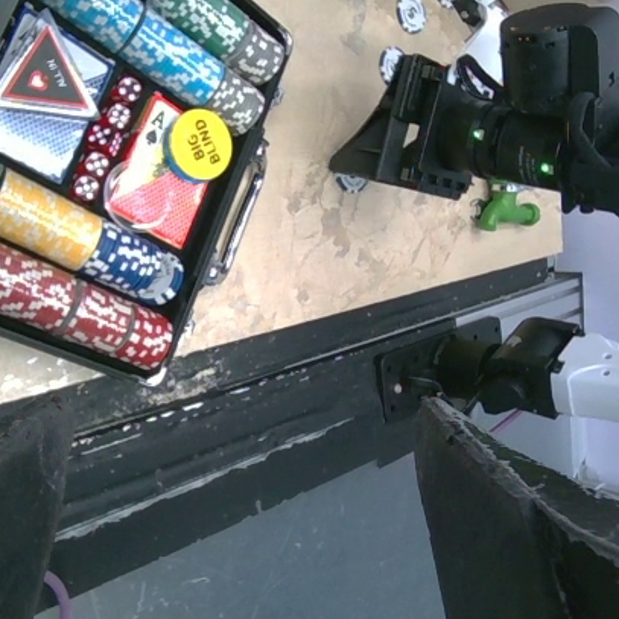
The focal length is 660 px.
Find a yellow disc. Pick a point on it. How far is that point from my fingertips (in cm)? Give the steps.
Where the fingertips would meet: at (243, 406), depth: about 14.8 cm
Yellow disc: at (199, 140), depth: about 46.6 cm
Forward = object depth - fingertip depth = 46.6 - 14.8 = 31.8 cm
Right of the fingertips: about -4.9 cm
Down from the fingertips: about -13.7 cm
Straight-line distance = sqrt(forward^2 + right^2 + down^2) = sqrt(31.8^2 + (-4.9)^2 + (-13.7)^2) = 35.0 cm
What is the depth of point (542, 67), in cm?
41.1
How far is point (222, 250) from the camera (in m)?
0.53
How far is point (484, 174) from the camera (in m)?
0.50
